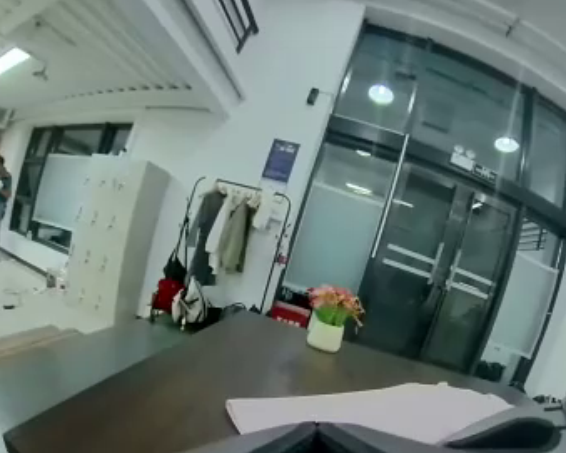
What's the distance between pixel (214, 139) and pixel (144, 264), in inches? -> About 65.5 inches, straight-line.
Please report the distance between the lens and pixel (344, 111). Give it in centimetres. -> 312.5 centimetres, roughly.
